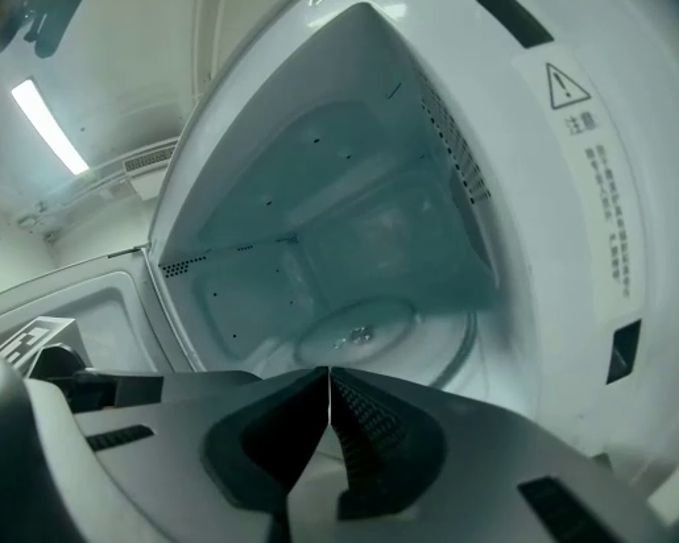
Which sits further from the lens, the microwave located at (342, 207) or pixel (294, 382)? microwave located at (342, 207)
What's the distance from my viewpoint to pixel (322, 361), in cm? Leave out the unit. 20
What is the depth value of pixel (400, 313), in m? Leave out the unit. 0.24
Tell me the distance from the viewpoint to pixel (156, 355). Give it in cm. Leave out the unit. 15
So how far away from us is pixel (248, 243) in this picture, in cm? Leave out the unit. 28
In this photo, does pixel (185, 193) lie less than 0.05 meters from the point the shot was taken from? no
